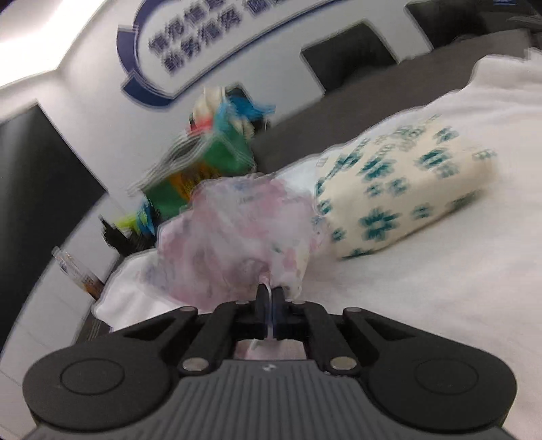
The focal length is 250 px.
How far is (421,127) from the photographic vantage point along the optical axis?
247 mm

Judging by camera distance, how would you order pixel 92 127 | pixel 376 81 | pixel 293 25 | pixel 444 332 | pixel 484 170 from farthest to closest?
pixel 92 127
pixel 293 25
pixel 376 81
pixel 484 170
pixel 444 332

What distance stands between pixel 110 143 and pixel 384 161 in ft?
9.98

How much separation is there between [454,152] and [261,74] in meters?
2.29

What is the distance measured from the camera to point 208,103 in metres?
1.50

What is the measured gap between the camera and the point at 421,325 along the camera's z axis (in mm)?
154

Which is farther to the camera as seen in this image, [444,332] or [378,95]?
[378,95]

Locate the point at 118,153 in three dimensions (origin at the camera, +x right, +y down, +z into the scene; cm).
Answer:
(-174.9, -88.9, 244.6)

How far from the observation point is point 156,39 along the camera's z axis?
1738 millimetres

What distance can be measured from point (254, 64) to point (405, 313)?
238.8 centimetres

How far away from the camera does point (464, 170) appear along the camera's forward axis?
0.17m

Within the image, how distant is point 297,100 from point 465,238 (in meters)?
2.31

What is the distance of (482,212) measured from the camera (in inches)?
6.90

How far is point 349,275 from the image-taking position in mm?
228

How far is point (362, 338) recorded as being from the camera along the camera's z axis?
2.70 inches

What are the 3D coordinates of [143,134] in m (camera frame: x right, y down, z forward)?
(-1.361, -1.037, 2.344)

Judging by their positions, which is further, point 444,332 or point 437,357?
point 444,332

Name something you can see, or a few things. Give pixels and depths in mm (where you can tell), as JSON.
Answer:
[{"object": "dark counter", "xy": [390, 102], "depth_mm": 455}, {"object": "pink floral garment", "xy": [237, 237]}]
